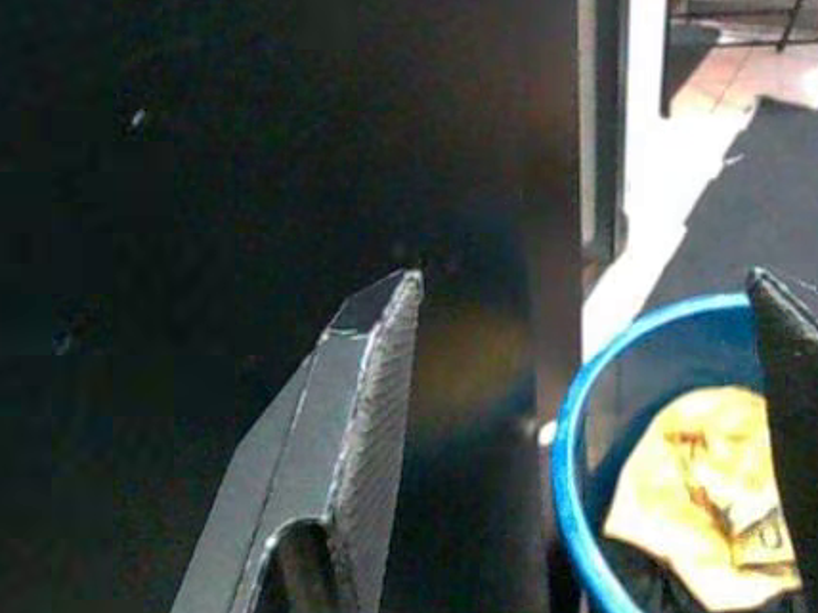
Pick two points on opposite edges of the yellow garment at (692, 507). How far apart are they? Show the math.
Actual size ≈ 14.4 cm
Endpoints: (672, 403), (713, 612)
Size in pixels = √((713 − 672)² + (612 − 403)²) = 213 px
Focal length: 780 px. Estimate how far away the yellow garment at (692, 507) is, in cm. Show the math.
Depth = focal length × actual size ÷ size in pixels = 780 × 14.4 ÷ 213 = 52.7 cm
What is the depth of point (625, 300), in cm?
136.9
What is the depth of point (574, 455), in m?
0.472
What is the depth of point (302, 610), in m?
0.072
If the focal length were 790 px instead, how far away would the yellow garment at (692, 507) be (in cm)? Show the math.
Depth = focal length × actual size ÷ size in pixels = 790 × 14.4 ÷ 213 = 53.4 cm
